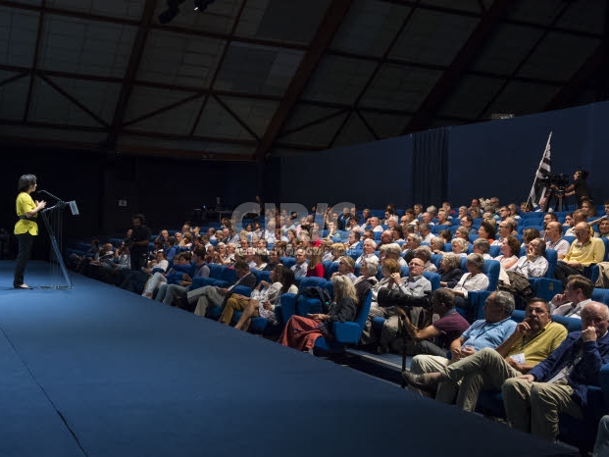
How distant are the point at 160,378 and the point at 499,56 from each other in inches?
510

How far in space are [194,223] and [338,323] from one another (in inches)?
465

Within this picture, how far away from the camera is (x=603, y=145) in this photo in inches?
392

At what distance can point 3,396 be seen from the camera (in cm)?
300

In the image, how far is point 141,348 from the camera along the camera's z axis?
422cm

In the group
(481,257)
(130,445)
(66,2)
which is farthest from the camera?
(66,2)

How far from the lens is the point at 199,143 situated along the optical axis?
15640 mm

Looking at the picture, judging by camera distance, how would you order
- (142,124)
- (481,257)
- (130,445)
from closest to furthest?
(130,445) → (481,257) → (142,124)

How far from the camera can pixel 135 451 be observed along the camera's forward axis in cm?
231

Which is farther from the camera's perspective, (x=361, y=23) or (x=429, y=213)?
(x=361, y=23)

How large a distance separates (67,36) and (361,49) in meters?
5.79

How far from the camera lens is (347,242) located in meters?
9.17

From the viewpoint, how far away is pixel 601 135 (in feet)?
32.8

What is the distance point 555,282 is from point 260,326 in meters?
2.52

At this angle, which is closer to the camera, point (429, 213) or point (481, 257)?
point (481, 257)

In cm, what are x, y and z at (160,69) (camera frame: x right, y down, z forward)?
(-292, -323, 1342)

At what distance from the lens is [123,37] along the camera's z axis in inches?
494

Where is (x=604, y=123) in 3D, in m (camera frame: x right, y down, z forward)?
(4.45, -1.56, 9.95)

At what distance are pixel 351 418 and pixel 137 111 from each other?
12.6 m

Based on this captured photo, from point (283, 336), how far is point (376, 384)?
2009 millimetres

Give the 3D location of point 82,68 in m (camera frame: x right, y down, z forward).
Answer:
(-4.36, -3.15, 13.01)

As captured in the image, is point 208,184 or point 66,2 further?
point 208,184

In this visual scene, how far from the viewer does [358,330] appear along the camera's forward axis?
5160 mm
